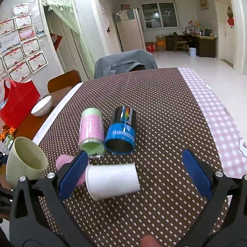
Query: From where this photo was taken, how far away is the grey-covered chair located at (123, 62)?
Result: 83.9 centimeters
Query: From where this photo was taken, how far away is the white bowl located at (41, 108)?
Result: 53.2 centimeters
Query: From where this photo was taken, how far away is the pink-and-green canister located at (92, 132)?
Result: 26.7 centimeters
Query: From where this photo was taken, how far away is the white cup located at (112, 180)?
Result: 17.9 centimeters
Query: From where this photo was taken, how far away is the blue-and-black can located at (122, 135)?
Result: 24.1 centimeters
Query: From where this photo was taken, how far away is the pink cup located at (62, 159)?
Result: 23.8 centimeters
